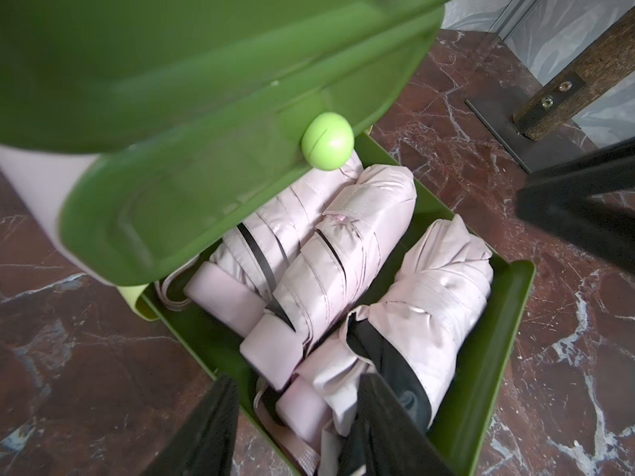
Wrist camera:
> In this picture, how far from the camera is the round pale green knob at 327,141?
Its depth is about 107 millimetres.
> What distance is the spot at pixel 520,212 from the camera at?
The camera is 144 millimetres from the spot at pixel 520,212.
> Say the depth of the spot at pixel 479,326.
Roughly 184 millimetres.
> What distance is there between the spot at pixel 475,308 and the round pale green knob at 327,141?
Estimated: 142 millimetres.
